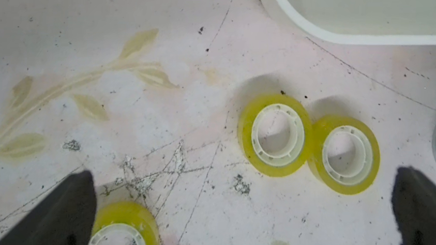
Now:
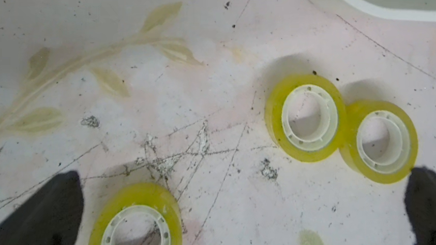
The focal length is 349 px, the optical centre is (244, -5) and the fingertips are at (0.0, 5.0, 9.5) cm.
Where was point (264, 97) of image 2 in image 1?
[237, 116]
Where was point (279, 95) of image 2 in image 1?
[249, 114]
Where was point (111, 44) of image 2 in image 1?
[91, 71]
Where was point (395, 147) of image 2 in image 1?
[360, 160]
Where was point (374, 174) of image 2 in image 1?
[339, 186]
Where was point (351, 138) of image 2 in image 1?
[317, 152]
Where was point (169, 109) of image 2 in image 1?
[146, 131]
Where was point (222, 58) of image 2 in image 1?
[196, 81]
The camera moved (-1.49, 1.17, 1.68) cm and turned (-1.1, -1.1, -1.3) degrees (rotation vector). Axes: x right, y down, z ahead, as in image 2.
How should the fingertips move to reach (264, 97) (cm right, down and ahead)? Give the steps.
Same point in image 1: (237, 116)
Lens distortion: small
Without the rotation = (237, 116) rotated by (1.1, 1.1, 1.3) degrees = (241, 108)
Shift in x = 241 − 264 = -23 px
Pixels from centre = 241 − 244 = -3 px
Depth = (focal length × move right − pixels from centre × move ahead) ÷ shift = (349 × (-1.49) − (-3) × 1.68) ÷ (-23) = (-520.01 − (-5.04)) ÷ (-23) = -514.97 ÷ (-23) = 22.4 cm
Right of the camera ≈ 1.3 cm
Down from the camera ≈ 6.2 cm
From the fingertips = (right, down, depth) − fingertips = (1.3, 6.2, 22.4) − (0.0, 5.0, 9.5) = (1.3, 1.2, 12.9) cm
Between the fingers? no
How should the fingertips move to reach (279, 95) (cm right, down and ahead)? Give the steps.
Same point in image 1: (249, 114)
Lens distortion: small
Without the rotation = (249, 114) rotated by (1.1, 1.1, 1.3) degrees = (253, 107)
Shift in x = 253 − 279 = -26 px
Pixels from centre = 253 − 244 = 9 px
Depth = (focal length × move right − pixels from centre × move ahead) ÷ shift = (349 × (-1.49) − 9 × 1.68) ÷ (-26) = (-520.01 − 15.12) ÷ (-26) = -535.13 ÷ (-26) = 20.6 cm
Right of the camera ≈ 2.0 cm
Down from the camera ≈ 5.6 cm
From the fingertips = (right, down, depth) − fingertips = (2.0, 5.6, 20.6) − (0.0, 5.0, 9.5) = (2.0, 0.6, 11.1) cm
Between the fingers? no
